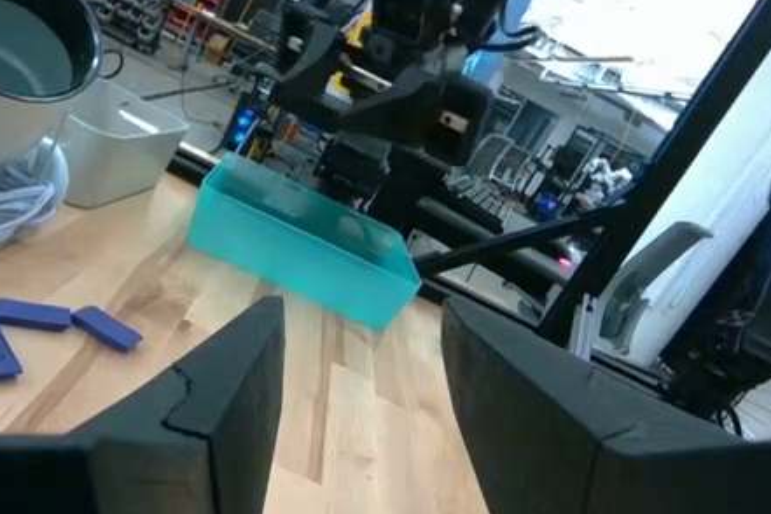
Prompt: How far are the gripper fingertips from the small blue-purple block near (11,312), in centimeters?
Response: Estimated at 28.6 cm.

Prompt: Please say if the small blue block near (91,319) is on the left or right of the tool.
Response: Left, as far as I can tell.

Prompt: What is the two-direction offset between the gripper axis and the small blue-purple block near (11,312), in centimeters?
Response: The gripper should go 18.5 cm to the left and 10.6 cm down.

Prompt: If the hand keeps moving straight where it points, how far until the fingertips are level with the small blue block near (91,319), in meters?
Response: Looks like 0.217 m.

